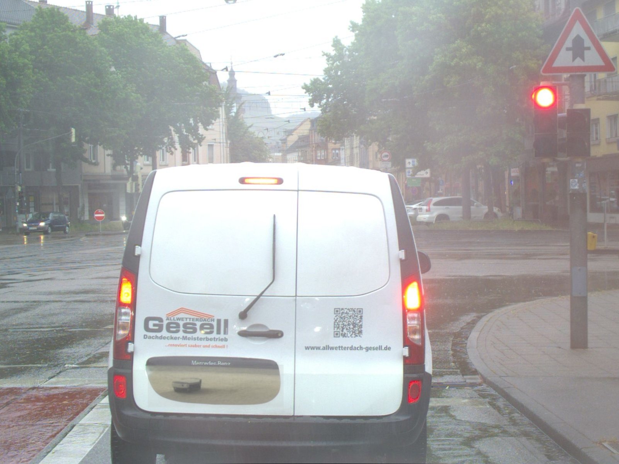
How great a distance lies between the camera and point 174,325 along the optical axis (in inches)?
272

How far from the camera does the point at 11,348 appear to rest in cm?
678

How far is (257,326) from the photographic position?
6856 millimetres

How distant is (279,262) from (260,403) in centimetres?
73

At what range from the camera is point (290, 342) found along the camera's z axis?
6813 millimetres

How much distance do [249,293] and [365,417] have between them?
2.86ft

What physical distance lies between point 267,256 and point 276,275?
0.11 m

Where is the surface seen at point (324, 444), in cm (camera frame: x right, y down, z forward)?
(7, 109, 684)

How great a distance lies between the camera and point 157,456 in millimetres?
7083

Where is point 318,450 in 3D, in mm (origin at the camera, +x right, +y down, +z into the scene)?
(46, 1109, 6765)

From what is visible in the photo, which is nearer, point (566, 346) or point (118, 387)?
point (118, 387)

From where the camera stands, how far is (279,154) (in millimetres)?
6792

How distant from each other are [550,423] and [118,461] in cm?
369

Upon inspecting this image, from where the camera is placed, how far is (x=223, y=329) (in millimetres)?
6844

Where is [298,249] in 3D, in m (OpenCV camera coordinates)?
(-0.06, 0.09, 6.87)

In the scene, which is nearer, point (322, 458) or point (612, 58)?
point (322, 458)

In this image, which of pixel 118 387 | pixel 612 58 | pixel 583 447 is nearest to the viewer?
pixel 118 387

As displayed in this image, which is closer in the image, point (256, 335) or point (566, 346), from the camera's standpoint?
point (256, 335)

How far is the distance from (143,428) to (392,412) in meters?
1.30

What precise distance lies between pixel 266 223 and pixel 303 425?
1.05m

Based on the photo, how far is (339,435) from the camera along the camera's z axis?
22.2 feet

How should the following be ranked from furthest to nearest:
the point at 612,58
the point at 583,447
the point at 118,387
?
the point at 612,58, the point at 583,447, the point at 118,387

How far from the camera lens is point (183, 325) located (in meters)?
6.88
